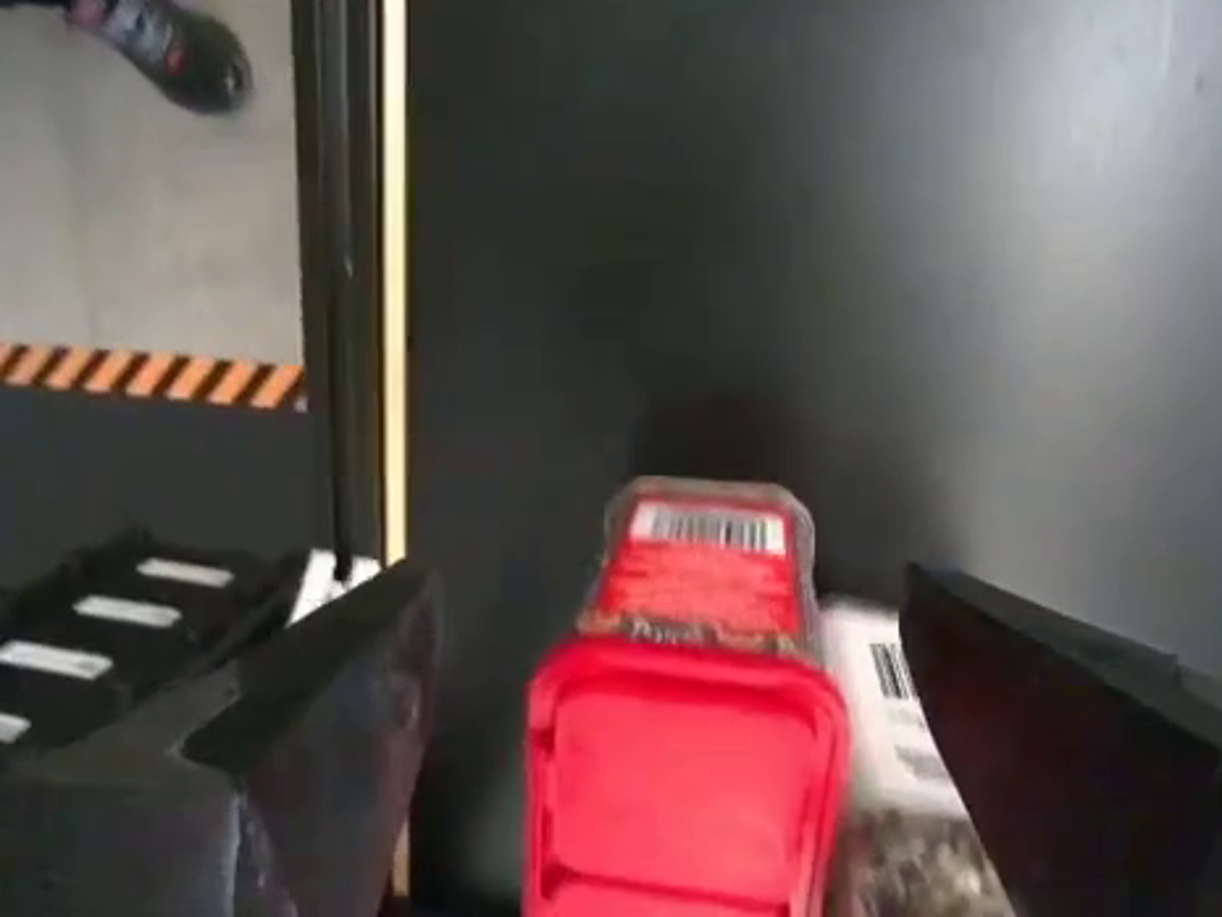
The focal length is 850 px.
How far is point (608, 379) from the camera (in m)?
0.20
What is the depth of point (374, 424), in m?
0.21
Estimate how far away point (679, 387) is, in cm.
19.7
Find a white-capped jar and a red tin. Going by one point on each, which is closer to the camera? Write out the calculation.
White-capped jar: pixel (886, 737), depth ≈ 16.4 cm
Red tin: pixel (687, 702), depth ≈ 12.6 cm
Compare the depths: 12.6 < 16.4
Closer to the camera: red tin
